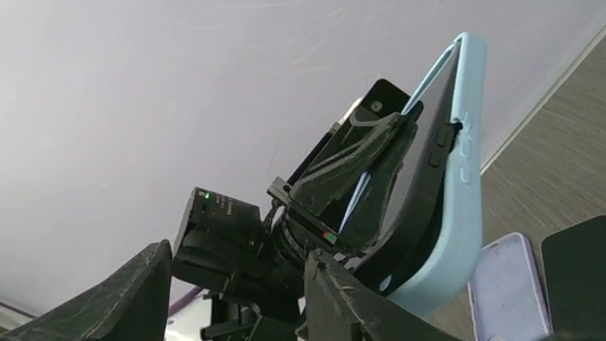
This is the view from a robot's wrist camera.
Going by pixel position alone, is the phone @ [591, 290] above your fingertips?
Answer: no
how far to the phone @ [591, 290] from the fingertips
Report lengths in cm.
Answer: 42.0
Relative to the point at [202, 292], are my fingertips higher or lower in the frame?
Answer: higher
